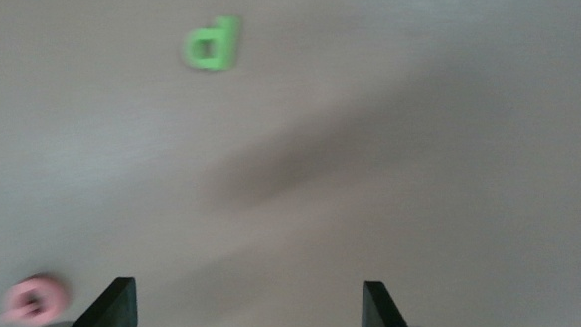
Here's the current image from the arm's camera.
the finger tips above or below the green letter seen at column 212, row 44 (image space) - below
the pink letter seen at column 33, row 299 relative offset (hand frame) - left: 15.7 cm, down: 4.7 cm, forward: 9.6 cm
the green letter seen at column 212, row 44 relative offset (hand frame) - left: 2.9 cm, up: 12.4 cm, forward: 8.8 cm
